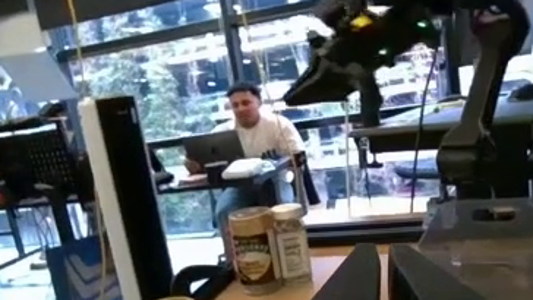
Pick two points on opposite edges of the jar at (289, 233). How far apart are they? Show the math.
True span ≈ 11.1 cm
Endpoints: (285, 203), (297, 281)
Span in the image = √((297 − 285)² + (281 − 203)²) = 79 px
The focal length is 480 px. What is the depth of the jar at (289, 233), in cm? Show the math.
Depth = focal length × true span / span in the image = 480 × 11.1 / 79 = 67.4 cm
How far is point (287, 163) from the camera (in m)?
2.437
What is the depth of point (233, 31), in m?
3.405
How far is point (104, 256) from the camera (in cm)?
280.3
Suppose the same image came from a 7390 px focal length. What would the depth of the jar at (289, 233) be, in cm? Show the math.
Depth = focal length × true span / span in the image = 7390 × 11.1 / 79 = 1038.3 cm
